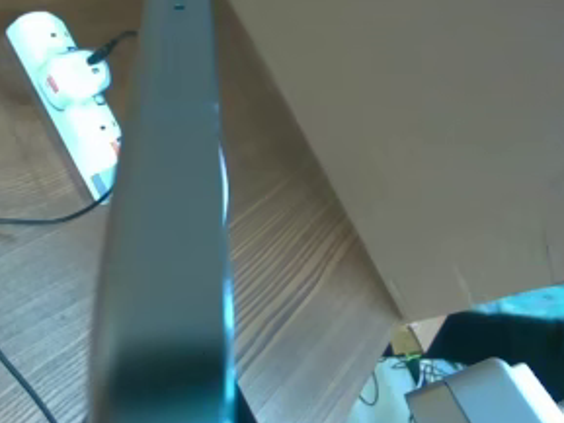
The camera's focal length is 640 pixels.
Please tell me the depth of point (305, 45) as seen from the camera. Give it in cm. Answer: 91.7 cm from the camera.
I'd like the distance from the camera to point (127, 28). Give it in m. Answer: About 0.735 m from the camera.
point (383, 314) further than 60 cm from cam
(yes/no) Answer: Yes
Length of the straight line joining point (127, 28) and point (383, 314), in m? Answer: Straight line: 0.548 m.
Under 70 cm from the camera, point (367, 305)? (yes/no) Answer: No
